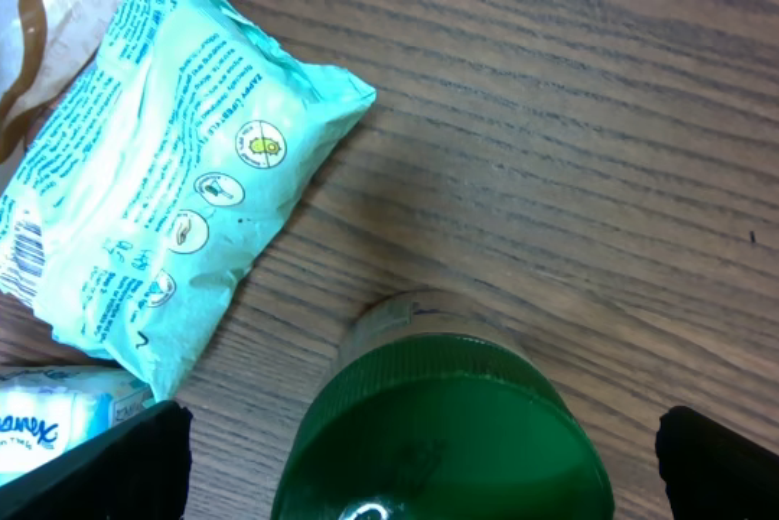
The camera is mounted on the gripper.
Reading the image line by line, starting at the top like a page of text, which of the tan Pantree pouch or the teal packet at (195, 129) comes later? The teal packet.
Assuming they are the same real size, which would fill more of this camera's frame, the green-capped bottle at (442, 438) or the tan Pantree pouch? The green-capped bottle.
Were both items moved onto the same ray from the camera without changing their distances, which would be the occluded one, the green-capped bottle at (442, 438) or the tan Pantree pouch? The tan Pantree pouch.
Would a block dropped immediately to the image-left of the teal packet at (195, 129) crowd the space between the teal packet at (195, 129) and the tan Pantree pouch? Yes.
With a horizontal ruler's zero at the left edge of the photo, which has the larger reading, the green-capped bottle at (442, 438) or the teal packet at (195, 129)? The green-capped bottle.
If a spotlight sweeping sideways lit the tan Pantree pouch first and then the green-capped bottle at (442, 438), which way was it moving, left or right? Right.
